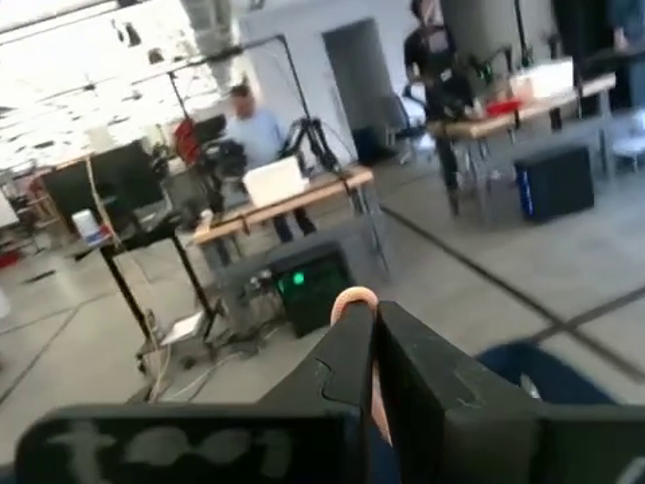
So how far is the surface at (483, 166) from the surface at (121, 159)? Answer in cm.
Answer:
258.3
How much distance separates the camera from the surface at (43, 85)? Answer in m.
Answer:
3.664
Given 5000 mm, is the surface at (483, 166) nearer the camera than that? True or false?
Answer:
True
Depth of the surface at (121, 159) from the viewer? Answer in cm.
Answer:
226.4
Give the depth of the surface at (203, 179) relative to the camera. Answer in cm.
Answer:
239.6
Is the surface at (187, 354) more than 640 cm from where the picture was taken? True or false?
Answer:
False
